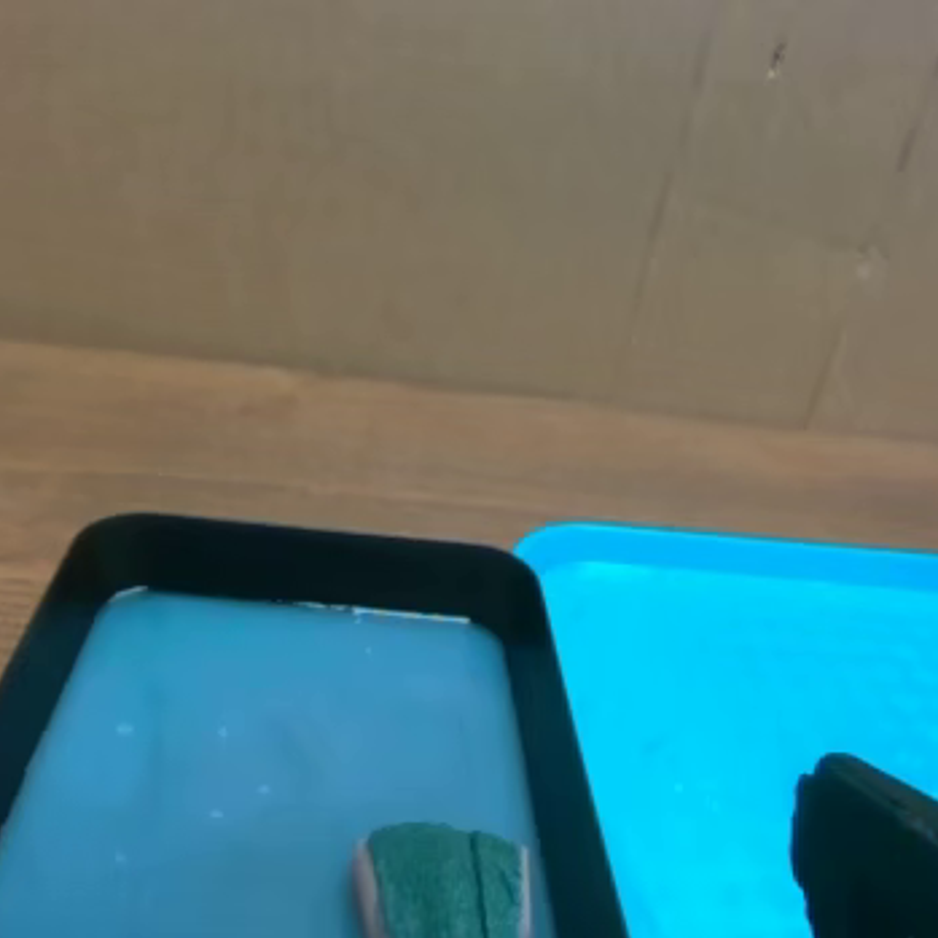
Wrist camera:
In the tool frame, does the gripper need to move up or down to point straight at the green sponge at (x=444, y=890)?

Down.

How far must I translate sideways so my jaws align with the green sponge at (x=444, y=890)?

Right: 0.8 inches.

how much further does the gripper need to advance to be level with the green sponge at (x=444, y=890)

Around 3.9 inches.

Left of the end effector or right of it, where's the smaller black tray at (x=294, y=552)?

Left.

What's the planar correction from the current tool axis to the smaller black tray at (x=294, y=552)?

Left: 1.4 inches, then down: 4.6 inches.

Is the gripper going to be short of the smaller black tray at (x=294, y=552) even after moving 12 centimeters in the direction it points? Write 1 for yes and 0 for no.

1

